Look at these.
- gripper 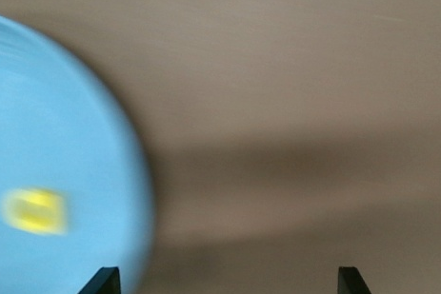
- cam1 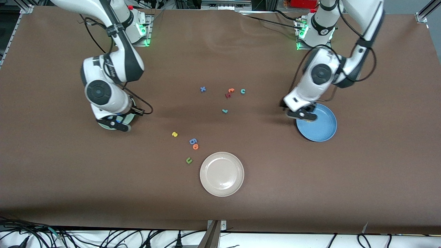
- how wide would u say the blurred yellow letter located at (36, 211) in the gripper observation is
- 2.6 cm
